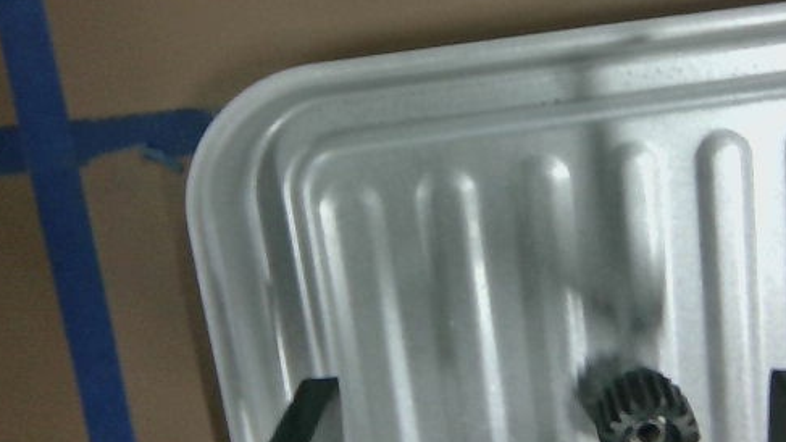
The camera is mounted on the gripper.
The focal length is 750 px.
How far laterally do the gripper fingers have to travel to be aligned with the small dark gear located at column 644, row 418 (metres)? 0.021 m right
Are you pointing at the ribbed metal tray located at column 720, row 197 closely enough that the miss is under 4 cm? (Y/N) N
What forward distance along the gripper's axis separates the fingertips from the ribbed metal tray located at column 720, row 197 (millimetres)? 11 mm
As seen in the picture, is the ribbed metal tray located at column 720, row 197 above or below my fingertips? above
